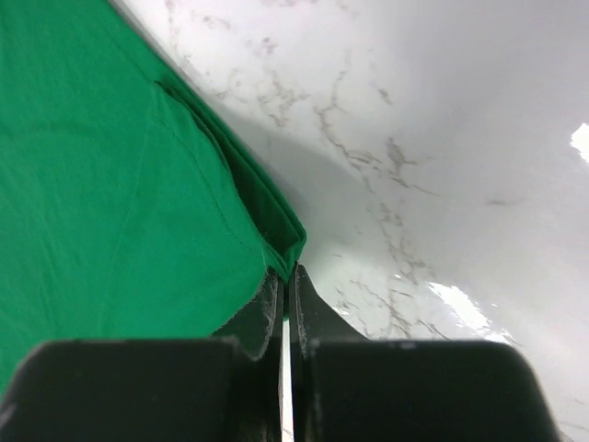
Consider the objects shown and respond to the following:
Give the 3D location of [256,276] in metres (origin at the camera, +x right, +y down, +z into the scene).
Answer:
(-0.019, 0.028, 0.183)

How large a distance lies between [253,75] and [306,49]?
27 millimetres

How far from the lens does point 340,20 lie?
0.131m

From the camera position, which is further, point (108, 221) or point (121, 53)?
point (108, 221)

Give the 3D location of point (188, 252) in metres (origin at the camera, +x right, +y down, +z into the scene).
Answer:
(-0.059, 0.017, 0.202)

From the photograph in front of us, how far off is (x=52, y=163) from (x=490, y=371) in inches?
10.79

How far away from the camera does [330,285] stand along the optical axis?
0.171 metres

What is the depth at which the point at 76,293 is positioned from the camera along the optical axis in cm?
26.5

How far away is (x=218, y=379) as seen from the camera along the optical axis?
1.29 inches

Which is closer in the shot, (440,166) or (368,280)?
(440,166)

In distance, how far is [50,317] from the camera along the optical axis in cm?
28.8

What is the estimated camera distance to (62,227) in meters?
0.251

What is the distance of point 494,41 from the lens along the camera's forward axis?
0.360 ft

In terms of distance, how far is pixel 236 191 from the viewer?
0.567 feet

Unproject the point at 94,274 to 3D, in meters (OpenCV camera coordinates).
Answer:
(-0.139, 0.037, 0.250)

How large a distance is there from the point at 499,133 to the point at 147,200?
0.177 metres

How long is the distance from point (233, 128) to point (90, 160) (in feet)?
0.355

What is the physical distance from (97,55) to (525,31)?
19.9cm

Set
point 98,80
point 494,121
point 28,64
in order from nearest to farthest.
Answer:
point 494,121
point 98,80
point 28,64

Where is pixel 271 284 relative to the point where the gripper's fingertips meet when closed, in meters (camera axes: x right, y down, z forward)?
(-0.005, 0.000, -0.032)

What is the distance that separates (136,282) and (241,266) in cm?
8.8

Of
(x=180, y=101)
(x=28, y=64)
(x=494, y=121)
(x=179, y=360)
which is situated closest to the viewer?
(x=179, y=360)

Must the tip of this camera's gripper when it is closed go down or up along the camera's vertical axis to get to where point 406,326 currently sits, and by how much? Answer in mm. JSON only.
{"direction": "down", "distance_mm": 25}

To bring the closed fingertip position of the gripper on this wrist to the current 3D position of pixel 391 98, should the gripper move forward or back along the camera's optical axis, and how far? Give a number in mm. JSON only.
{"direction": "back", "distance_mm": 19}

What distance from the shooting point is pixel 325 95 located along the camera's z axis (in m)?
0.143

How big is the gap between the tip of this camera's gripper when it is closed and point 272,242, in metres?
0.026

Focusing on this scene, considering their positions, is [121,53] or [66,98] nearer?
[121,53]
